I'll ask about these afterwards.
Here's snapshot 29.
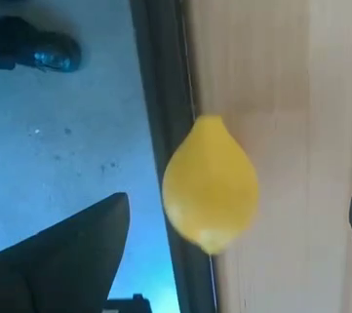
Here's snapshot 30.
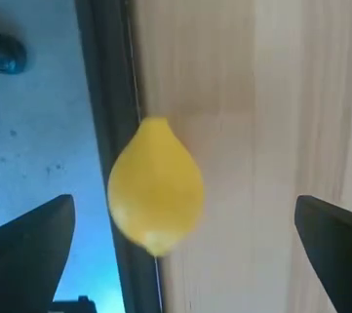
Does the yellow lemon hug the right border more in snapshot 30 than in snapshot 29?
no
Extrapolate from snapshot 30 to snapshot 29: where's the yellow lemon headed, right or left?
right
